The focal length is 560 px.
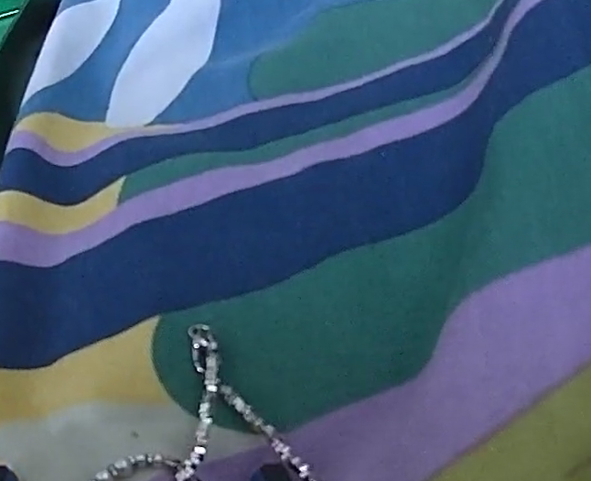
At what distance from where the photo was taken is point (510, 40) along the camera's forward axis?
0.154 metres

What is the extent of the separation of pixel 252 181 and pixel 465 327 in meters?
0.072

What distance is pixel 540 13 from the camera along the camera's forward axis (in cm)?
15.1

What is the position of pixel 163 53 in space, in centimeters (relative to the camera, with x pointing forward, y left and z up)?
(21.5, 4.9, 7.7)

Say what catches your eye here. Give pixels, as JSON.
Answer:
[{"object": "necklace", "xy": [179, 480]}]

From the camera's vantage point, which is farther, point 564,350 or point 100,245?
point 100,245

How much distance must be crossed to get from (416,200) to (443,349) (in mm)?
45

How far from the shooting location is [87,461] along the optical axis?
10.6 cm

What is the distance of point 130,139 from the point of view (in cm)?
18.2

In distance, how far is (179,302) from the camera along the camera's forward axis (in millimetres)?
132

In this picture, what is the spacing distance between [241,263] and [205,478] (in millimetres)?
54

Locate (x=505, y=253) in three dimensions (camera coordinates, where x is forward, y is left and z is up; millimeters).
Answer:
(119, -47, -1)

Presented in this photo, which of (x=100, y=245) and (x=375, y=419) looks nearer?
(x=375, y=419)

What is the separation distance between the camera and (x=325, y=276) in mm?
134

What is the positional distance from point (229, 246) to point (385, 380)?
2.07 inches

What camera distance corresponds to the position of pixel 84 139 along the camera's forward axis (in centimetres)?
18.7

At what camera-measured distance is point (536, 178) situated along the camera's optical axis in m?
0.126
